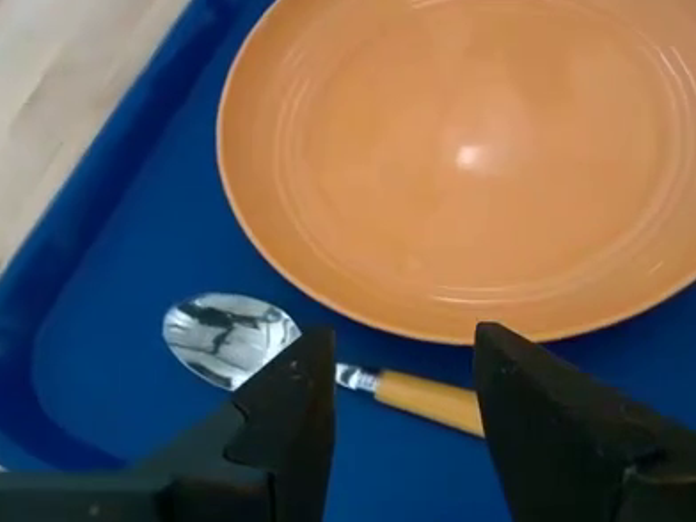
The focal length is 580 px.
[request] If you stretched a string from the spot at pixel (73, 110) straight to the spot at pixel (293, 469), how long would it be? Roughly is fine.
[reply] 14 inches.
[request] Need depth of the spot at pixel (73, 110) from the camera. Roughly is fine.
[reply] 14 inches.
[request] Give me the depth of the spot at pixel (611, 189). Roughly is fine.
[reply] 10 inches.
[request] Distance, the spot at pixel (611, 189) to the spot at pixel (379, 480)? Roughly is fine.
[reply] 6 inches.
[request] Going by depth from the camera, is the spot at pixel (293, 469) the nearer one relative to the spot at pixel (402, 139)? Reply YES or NO.
[reply] YES.
[request] From where this photo was taken, how far away is the spot at pixel (391, 297)? Roughly is fine.
[reply] 10 inches.
[request] If I drew a straight line from the spot at pixel (402, 139) to the spot at pixel (391, 297), how long would it be? Roughly is fine.
[reply] 4 inches.
[request] How far away from the viewer does the spot at pixel (379, 480) sit? Roughly is fine.
[reply] 9 inches.
